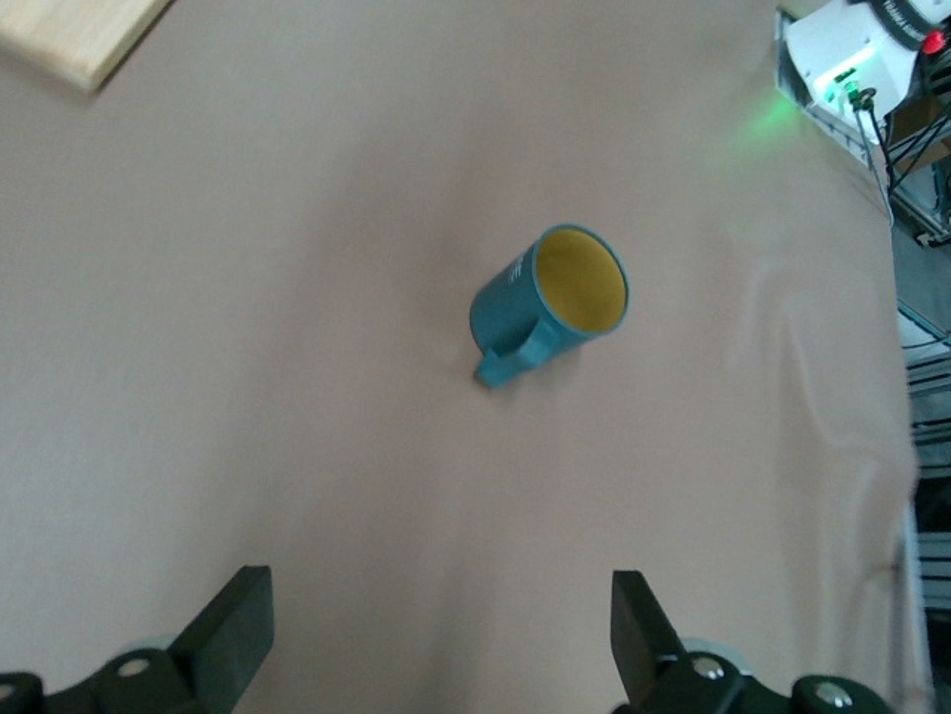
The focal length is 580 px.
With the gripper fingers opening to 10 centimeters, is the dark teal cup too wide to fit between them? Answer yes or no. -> no
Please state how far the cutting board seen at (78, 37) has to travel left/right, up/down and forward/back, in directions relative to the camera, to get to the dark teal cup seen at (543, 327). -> 28.6 centimeters to the right, 17.6 centimeters down, 1.8 centimeters forward
